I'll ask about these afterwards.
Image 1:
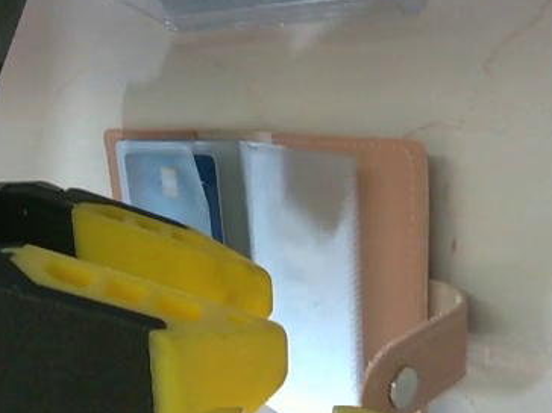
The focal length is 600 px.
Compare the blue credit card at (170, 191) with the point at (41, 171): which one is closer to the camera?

The blue credit card at (170, 191).

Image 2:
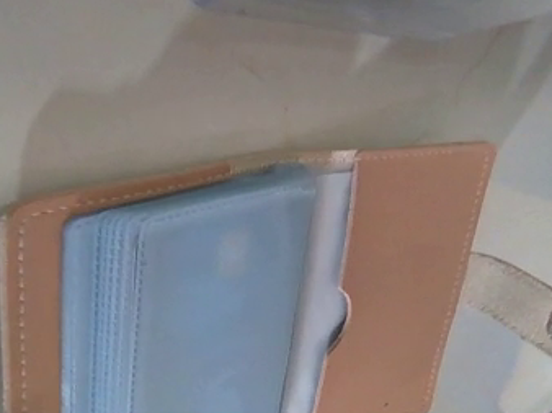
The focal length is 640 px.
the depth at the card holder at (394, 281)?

21 centimeters.

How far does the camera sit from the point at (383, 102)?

20 centimeters.

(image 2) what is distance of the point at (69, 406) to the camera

14 centimeters.

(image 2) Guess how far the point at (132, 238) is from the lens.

13 centimeters.

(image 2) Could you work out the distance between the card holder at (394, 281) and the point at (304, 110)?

7 centimeters.

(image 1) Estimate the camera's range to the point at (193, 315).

13 centimeters.

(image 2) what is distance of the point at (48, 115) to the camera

12 centimeters.

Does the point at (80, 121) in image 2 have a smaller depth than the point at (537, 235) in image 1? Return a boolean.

True

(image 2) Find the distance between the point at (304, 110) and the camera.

17 centimeters.

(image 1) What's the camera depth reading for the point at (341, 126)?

19 centimeters.

